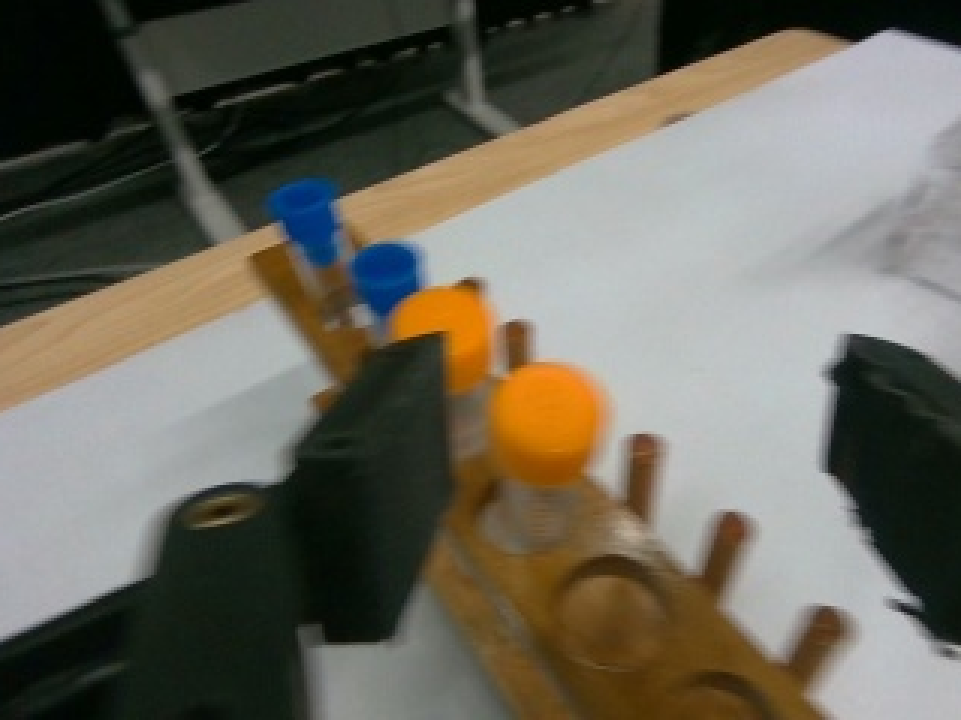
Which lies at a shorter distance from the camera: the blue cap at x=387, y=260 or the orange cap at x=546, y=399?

That would be the orange cap.

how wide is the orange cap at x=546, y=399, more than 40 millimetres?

no

